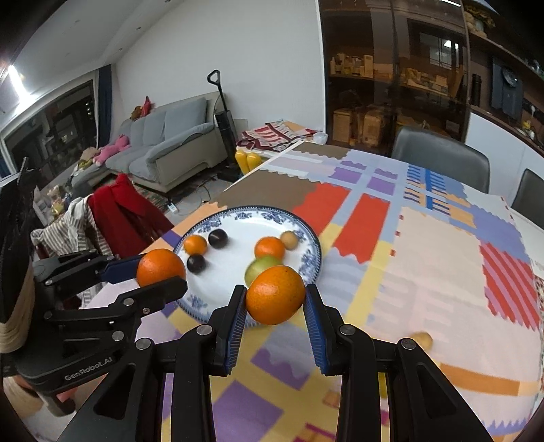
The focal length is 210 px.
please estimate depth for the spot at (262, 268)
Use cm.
Estimated at 22.1 centimeters.
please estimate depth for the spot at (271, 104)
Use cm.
Estimated at 156.0 centimeters.
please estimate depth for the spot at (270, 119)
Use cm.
Estimated at 166.5 centimeters.
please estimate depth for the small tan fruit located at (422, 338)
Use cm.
Estimated at 15.9 centimeters.
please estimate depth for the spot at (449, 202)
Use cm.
Estimated at 36.1 centimeters.
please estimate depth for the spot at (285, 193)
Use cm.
Estimated at 41.5 centimeters.
